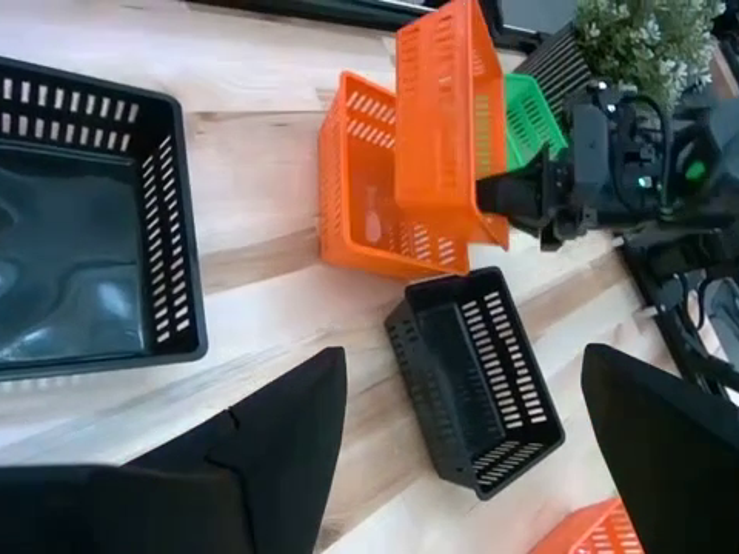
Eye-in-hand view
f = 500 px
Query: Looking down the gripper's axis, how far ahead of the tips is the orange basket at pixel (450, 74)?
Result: 10.0in
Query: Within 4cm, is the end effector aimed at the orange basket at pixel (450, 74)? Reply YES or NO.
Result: NO
